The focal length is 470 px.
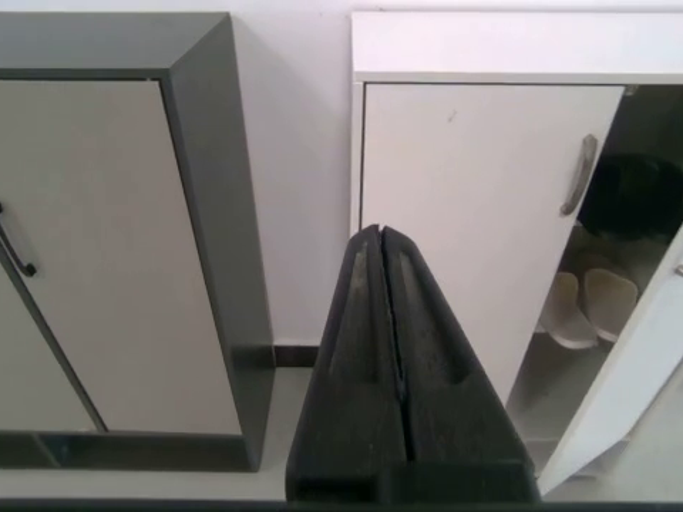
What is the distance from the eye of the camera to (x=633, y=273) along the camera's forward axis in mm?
798

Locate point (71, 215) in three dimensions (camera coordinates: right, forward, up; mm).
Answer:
(-323, 556, 48)

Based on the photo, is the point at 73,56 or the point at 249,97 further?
the point at 249,97

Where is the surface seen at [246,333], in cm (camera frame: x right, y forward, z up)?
(-16.6, 81.8, -13.7)

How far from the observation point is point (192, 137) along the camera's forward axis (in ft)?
1.724

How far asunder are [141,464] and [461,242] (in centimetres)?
80.1

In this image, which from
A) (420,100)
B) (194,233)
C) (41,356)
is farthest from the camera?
(41,356)

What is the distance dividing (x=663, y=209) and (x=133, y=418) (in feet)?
2.940

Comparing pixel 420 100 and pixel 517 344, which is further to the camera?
pixel 517 344

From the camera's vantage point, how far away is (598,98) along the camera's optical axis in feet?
1.506

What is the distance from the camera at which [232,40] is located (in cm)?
68.8

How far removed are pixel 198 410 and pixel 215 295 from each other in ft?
0.907

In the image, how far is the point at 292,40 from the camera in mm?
700

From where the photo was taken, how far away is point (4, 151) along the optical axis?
0.506 m

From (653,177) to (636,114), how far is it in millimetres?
155

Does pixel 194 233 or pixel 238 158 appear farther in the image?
pixel 238 158

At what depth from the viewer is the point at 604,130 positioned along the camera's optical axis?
478mm

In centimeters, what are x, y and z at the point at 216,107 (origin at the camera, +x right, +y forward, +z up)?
(-16.5, 61.8, 19.7)

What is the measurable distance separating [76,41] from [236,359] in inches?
19.16

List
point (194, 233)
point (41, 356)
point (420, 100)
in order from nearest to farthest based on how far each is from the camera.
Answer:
point (420, 100)
point (194, 233)
point (41, 356)

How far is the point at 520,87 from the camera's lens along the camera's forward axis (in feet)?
1.486

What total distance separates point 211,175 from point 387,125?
24.6cm

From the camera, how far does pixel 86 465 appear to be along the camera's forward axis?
94.0 cm
